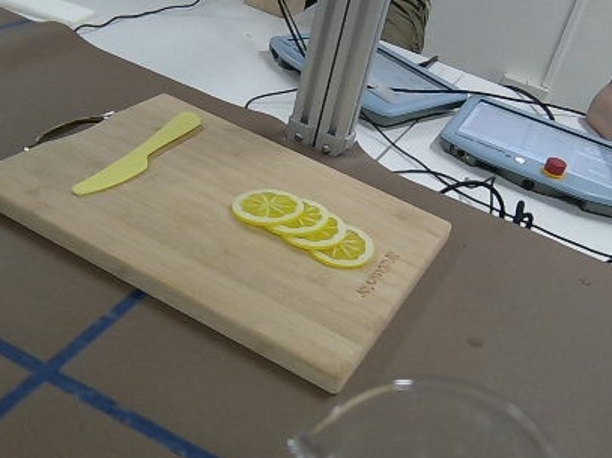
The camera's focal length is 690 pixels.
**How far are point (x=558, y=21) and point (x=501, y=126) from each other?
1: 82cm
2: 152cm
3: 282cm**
2

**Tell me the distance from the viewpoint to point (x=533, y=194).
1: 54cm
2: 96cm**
2

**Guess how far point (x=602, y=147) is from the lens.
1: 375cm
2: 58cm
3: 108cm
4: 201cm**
3

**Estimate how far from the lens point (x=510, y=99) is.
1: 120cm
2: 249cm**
1

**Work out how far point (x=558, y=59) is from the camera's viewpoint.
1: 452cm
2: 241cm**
2

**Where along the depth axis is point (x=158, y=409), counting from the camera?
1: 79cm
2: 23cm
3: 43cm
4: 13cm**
3

